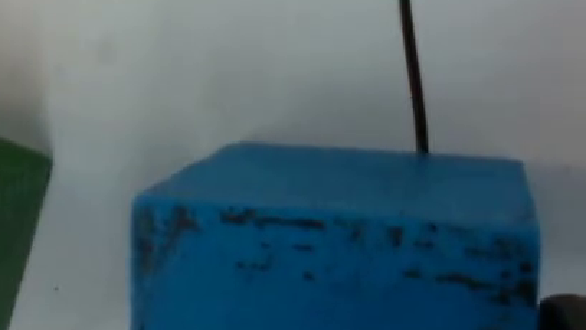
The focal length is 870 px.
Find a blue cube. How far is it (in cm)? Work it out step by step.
Position in the image: (328, 294)
Edge pixels: (133, 293), (536, 293)
Span in the image = 536 − 133 = 403 px
Real span ≈ 4.9 cm
Depth = focal length × real span ÷ span in the image = 870 × 4.9 ÷ 403 = 10.6 cm
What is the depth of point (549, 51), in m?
0.14
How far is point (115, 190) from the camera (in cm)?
16.3
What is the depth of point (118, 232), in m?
0.16
